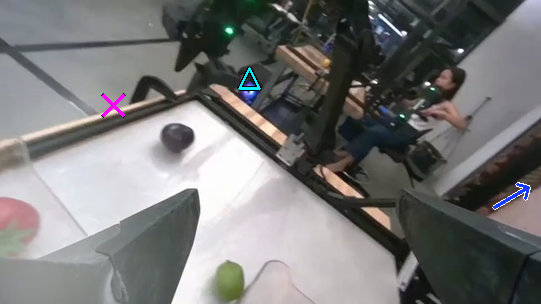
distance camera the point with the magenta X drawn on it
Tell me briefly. 1.97 meters, roughly.
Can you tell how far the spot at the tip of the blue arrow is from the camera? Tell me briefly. Close to 2.55 meters.
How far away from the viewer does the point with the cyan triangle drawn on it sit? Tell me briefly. Around 2.50 meters.
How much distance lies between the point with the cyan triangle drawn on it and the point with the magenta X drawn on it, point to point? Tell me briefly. Estimated: 1.13 meters.
